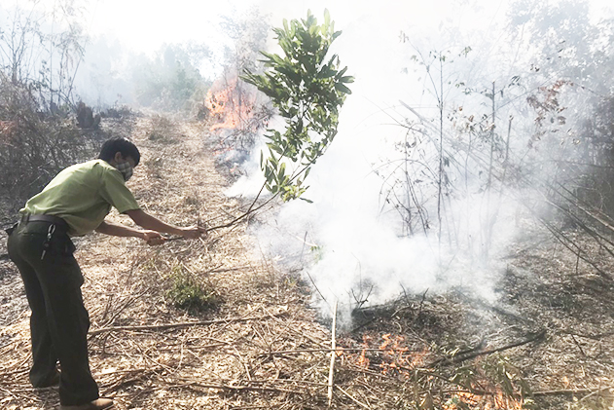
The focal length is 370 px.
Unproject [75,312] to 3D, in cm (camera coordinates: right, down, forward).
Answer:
(-145, 67, 227)

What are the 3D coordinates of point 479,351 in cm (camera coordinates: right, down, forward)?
(147, 125, 314)

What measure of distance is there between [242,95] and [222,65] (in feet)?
27.6

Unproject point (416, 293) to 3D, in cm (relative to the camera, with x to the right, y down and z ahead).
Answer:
(120, 97, 401)

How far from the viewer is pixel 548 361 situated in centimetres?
300

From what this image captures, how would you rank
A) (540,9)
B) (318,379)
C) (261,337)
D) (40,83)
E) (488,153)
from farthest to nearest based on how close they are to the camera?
(40,83) → (540,9) → (488,153) → (261,337) → (318,379)

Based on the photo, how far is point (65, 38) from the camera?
10.1 m

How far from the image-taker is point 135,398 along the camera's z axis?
2.52 m

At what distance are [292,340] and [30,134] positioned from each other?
21.8ft

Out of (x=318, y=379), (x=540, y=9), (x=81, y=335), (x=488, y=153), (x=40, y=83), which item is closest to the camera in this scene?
(x=81, y=335)

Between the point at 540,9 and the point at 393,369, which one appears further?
the point at 540,9

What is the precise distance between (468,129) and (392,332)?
10.7ft

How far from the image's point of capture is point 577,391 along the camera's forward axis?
2.45 metres

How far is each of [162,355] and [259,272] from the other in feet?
5.78

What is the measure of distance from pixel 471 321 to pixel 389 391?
1.37 meters

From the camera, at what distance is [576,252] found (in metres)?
4.77

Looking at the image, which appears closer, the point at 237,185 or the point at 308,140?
the point at 308,140

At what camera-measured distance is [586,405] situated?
240cm

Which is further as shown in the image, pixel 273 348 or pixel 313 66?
pixel 273 348

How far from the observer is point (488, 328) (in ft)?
11.4

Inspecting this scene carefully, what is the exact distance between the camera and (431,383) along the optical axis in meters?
2.67

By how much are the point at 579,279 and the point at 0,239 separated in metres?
7.72

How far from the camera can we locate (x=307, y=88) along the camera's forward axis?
8.78 ft
